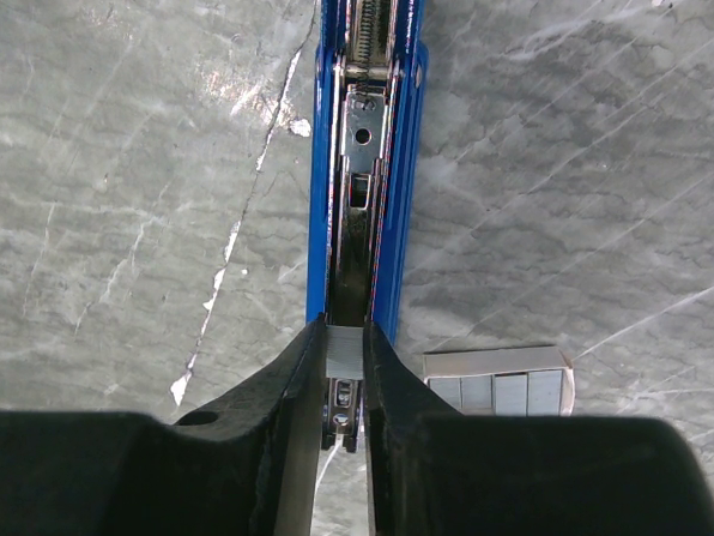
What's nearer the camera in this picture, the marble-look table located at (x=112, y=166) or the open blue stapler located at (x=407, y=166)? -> The open blue stapler.
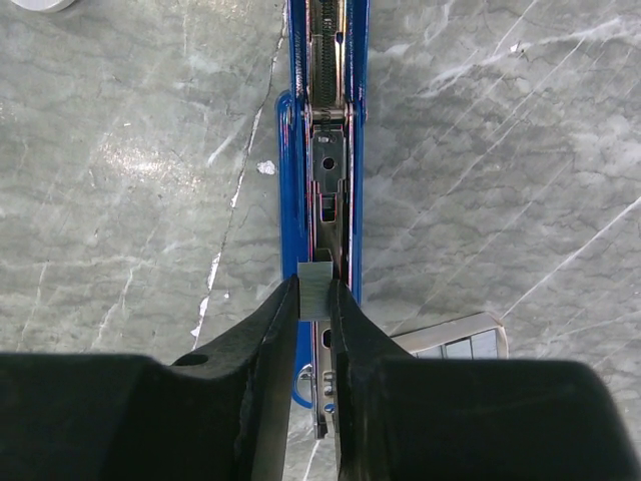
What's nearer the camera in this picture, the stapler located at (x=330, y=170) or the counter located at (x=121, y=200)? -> The stapler.
